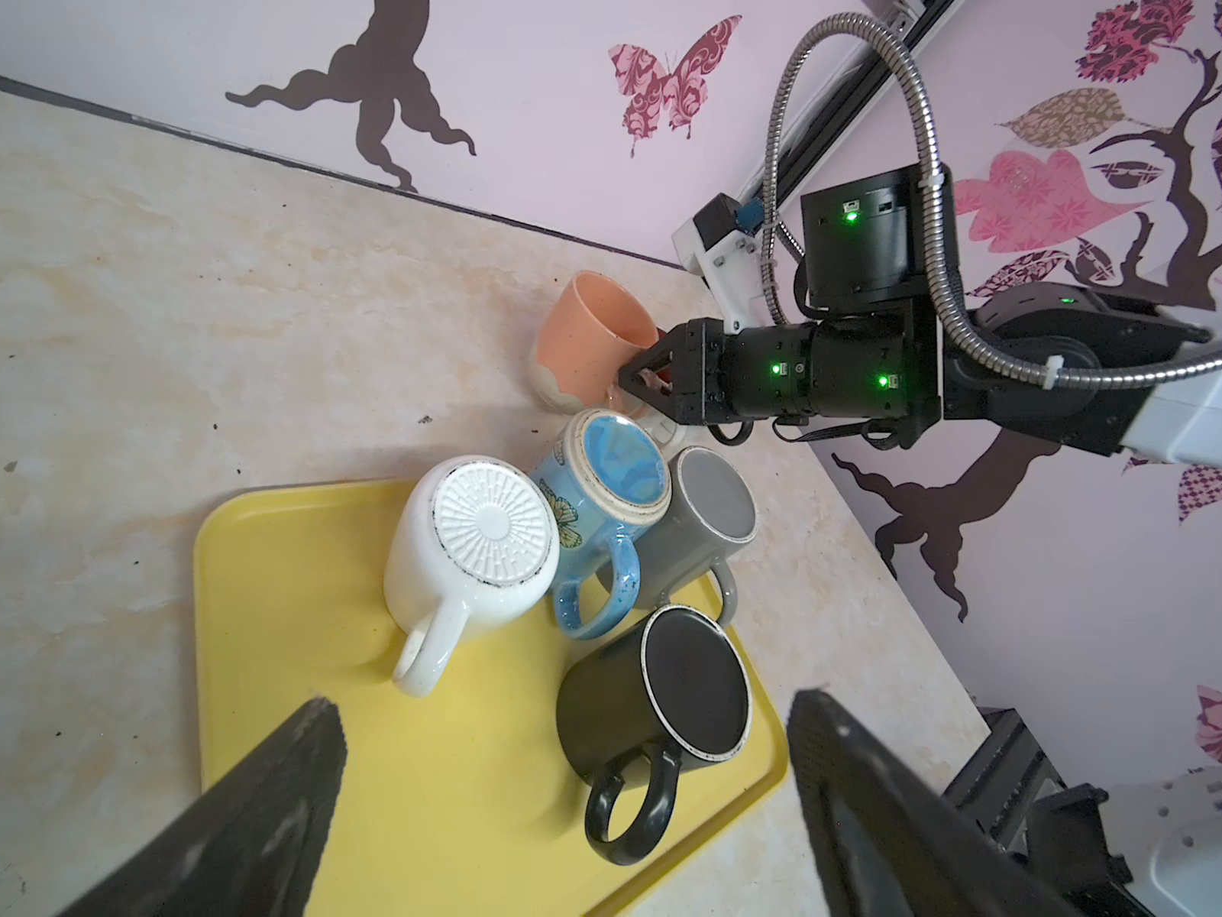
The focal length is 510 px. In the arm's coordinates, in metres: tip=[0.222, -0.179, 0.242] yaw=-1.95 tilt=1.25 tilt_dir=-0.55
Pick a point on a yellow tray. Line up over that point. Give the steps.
Yellow tray: pixel (460, 804)
Spot straight below the gripper: (334, 861)
Gap right in the image ≈ 0.061 m
Gap up in the image ≈ 0.025 m
Image right, in the arm's axes = (cos(yaw), sin(yaw)) = (cos(-1.95), sin(-1.95)) = (-0.370, -0.929)
Image up, in the arm's axes = (-sin(yaw), cos(yaw)) = (0.929, -0.370)
Move = gap right × image right + gap up × image up = 0.061 × (-0.370, -0.929) + 0.025 × (0.929, -0.370) = (0.001, -0.066) m
New position = tip + move = (0.222, -0.179) + (0.001, -0.066) = (0.223, -0.245) m
Distance to move = √(0.001² + (-0.066)²) = 0.066 m
Lined up before the move (within 0.02 m)? 0.066 ≥ 0.02, so no
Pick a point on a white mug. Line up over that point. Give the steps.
White mug: pixel (476, 542)
Spot straight below the gripper: (334, 861)
Gap right in the image ≈ 0.025 m
Gap up in the image ≈ 0.122 m
Image right, in the arm's axes = (cos(yaw), sin(yaw)) = (cos(-1.95), sin(-1.95)) = (-0.370, -0.929)
Image up, in the arm's axes = (-sin(yaw), cos(yaw)) = (0.929, -0.370)
Move = gap right × image right + gap up × image up = 0.025 × (-0.370, -0.929) + 0.122 × (0.929, -0.370) = (0.104, -0.068) m
New position = tip + move = (0.222, -0.179) + (0.104, -0.068) = (0.326, -0.247) m
Distance to move = √(0.104² + (-0.068)²) = 0.124 m
Lined up before the move (within 0.02 m)? 0.124 ≥ 0.02, so no
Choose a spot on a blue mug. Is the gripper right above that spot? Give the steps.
Blue mug: pixel (603, 482)
Spot straight below the gripper: (334, 861)
Gap right in the image ≈ 0.091 m
Gap up in the image ≈ 0.166 m
Image right, in the arm's axes = (cos(yaw), sin(yaw)) = (cos(-1.95), sin(-1.95)) = (-0.370, -0.929)
Image up, in the arm's axes = (-sin(yaw), cos(yaw)) = (0.929, -0.370)
Move = gap right × image right + gap up × image up = 0.091 × (-0.370, -0.929) + 0.166 × (0.929, -0.370) = (0.121, -0.146) m
New position = tip + move = (0.222, -0.179) + (0.121, -0.146) = (0.343, -0.325) m
Distance to move = √(0.121² + (-0.146)²) = 0.190 m
Lined up (within 0.02 m)? 0.190 ≥ 0.02, so no
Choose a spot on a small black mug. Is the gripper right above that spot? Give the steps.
Small black mug: pixel (654, 698)
Spot straight below the gripper: (334, 861)
Gap right in the image ≈ 0.129 m
Gap up in the image ≈ 0.060 m
Image right, in the arm's axes = (cos(yaw), sin(yaw)) = (cos(-1.95), sin(-1.95)) = (-0.370, -0.929)
Image up, in the arm's axes = (-sin(yaw), cos(yaw)) = (0.929, -0.370)
Move = gap right × image right + gap up × image up = 0.129 × (-0.370, -0.929) + 0.060 × (0.929, -0.370) = (0.008, -0.142) m
New position = tip + move = (0.222, -0.179) + (0.008, -0.142) = (0.230, -0.321) m
Distance to move = √(0.008² + (-0.142)²) = 0.142 m
Lined up (within 0.02 m)? 0.142 ≥ 0.02, so no
